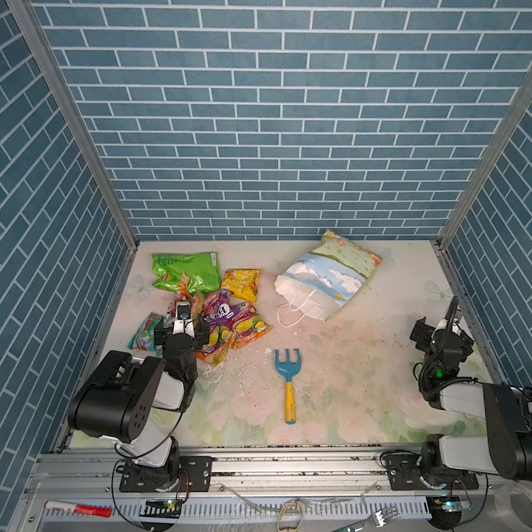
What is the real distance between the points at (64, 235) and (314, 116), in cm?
76.1
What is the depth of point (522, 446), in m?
0.43
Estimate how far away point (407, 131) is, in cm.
95.5
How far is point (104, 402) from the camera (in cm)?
46.4
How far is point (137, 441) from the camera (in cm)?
53.7
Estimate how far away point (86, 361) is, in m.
0.98
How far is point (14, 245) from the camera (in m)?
0.71
